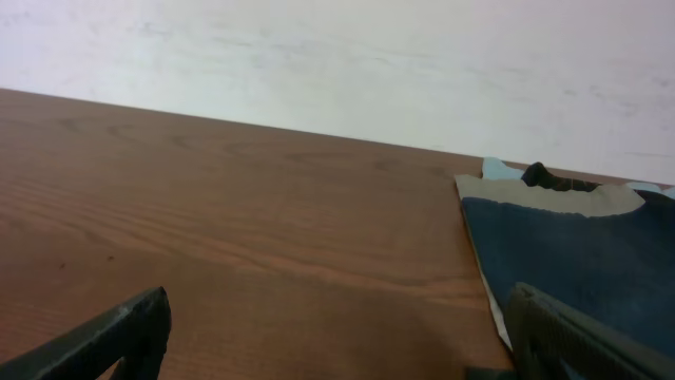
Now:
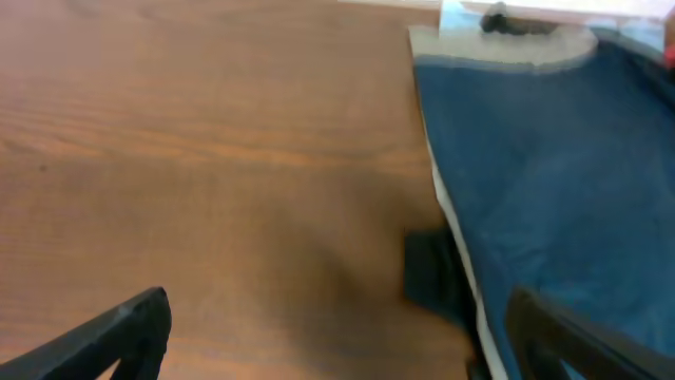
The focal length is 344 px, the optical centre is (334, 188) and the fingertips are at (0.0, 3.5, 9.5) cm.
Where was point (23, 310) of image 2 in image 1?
out of view
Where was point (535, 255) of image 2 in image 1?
out of view
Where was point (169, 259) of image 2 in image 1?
[207, 364]
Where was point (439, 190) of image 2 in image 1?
[500, 325]
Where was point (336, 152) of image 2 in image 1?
[387, 276]
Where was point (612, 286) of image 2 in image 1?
out of view
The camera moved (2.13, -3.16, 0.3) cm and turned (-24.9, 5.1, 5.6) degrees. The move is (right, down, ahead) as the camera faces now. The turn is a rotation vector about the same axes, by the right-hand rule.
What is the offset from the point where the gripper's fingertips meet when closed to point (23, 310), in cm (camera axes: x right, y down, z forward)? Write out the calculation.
Same point in image 1: out of view, so can't triangulate
Estimated depth ≈ 23.5 cm
Right of the camera ≈ -21.5 cm
Down from the camera ≈ 8.5 cm
From the fingertips = (right, down, depth) − fingertips = (-21.5, 8.5, 23.5) − (0.0, 3.5, 9.5) = (-21.5, 5.0, 14.0) cm
If I closed now, would that point be between the fingertips? no
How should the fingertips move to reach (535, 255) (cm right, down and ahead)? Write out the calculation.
Same point in image 1: out of view, so can't triangulate
Estimated depth ≈ 25.4 cm
Right of the camera ≈ 15.0 cm
Down from the camera ≈ 5.0 cm
From the fingertips = (right, down, depth) − fingertips = (15.0, 5.0, 25.4) − (0.0, 3.5, 9.5) = (15.0, 1.5, 15.9) cm
If I closed now, would that point be between the fingertips? no
